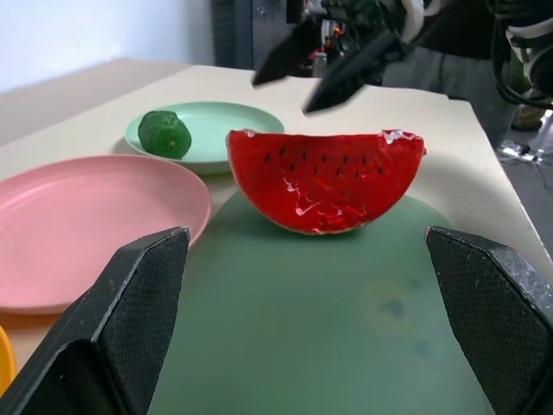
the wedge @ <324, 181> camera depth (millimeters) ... 274
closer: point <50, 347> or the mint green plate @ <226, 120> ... point <50, 347>
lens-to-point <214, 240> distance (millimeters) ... 278
